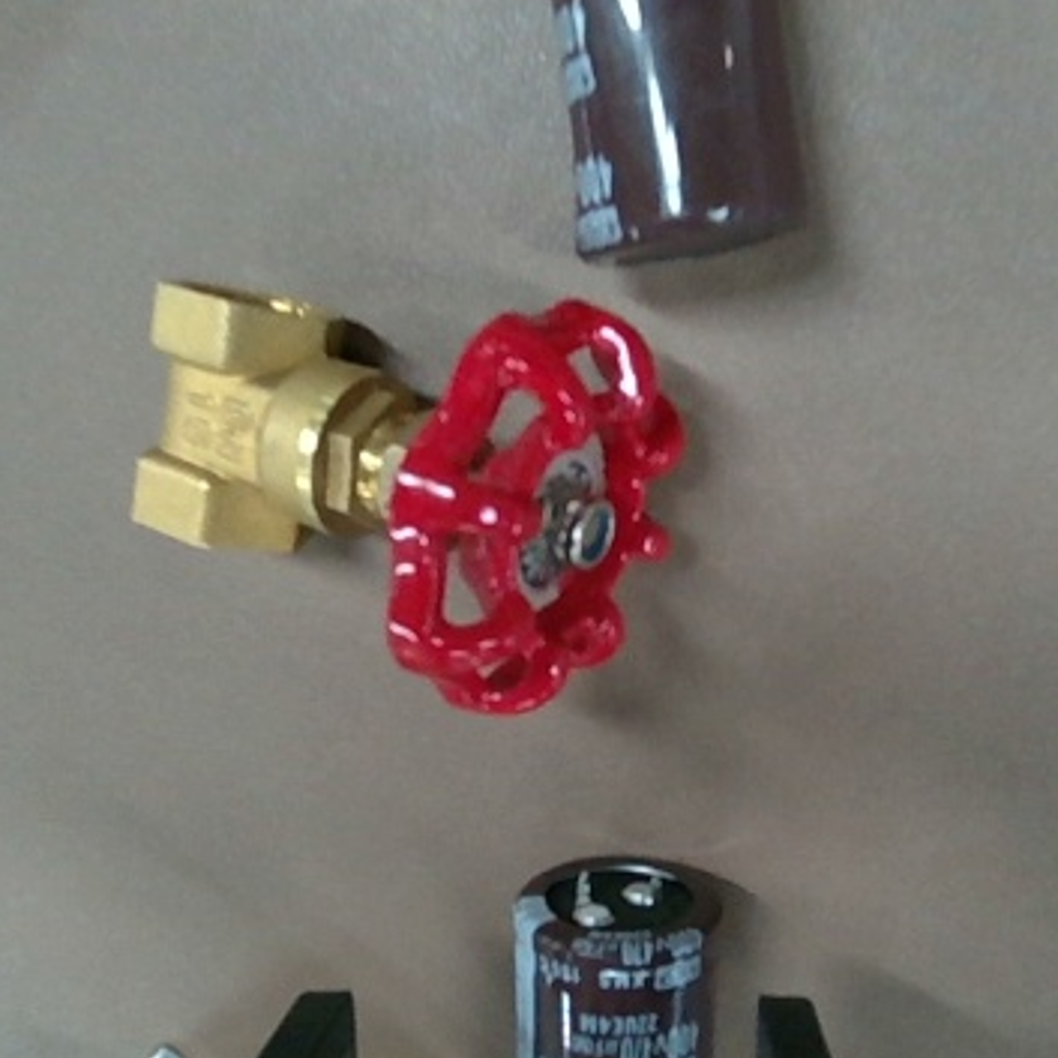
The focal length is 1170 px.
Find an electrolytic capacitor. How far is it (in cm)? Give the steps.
Location: (615, 1038)
Edges: (517, 1043), (711, 1043)
Apparent size = 711 − 517 = 194 px
Actual size ≈ 2.8 cm
Depth = focal length × actual size ÷ apparent size = 1170 × 2.8 ÷ 194 = 16.9 cm
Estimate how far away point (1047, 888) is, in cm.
17.1
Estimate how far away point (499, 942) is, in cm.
19.3
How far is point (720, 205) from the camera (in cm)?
13.3
